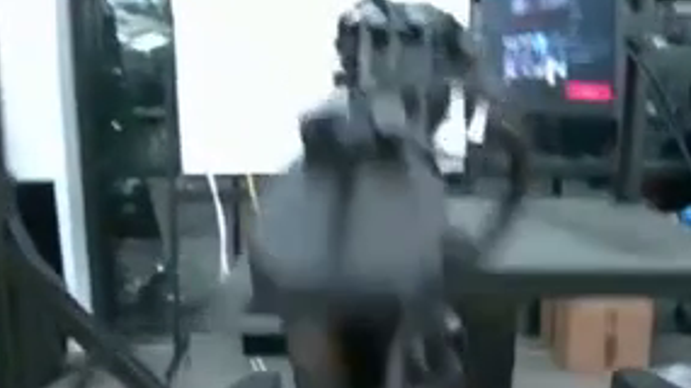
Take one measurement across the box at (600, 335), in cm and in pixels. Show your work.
True span ~ 42.5 cm
Edge pixels: (549, 335), (650, 335)
Apparent span = 650 - 549 = 101 px
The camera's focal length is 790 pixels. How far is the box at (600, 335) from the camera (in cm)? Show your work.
Depth = focal length * true span / apparent span = 790 * 42.5 / 101 = 332.4 cm
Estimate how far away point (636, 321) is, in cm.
333.3
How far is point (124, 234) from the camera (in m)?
3.707
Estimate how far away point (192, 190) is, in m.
3.551
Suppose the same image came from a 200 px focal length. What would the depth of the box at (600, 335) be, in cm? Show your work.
Depth = focal length * true span / apparent span = 200 * 42.5 / 101 = 84.2 cm
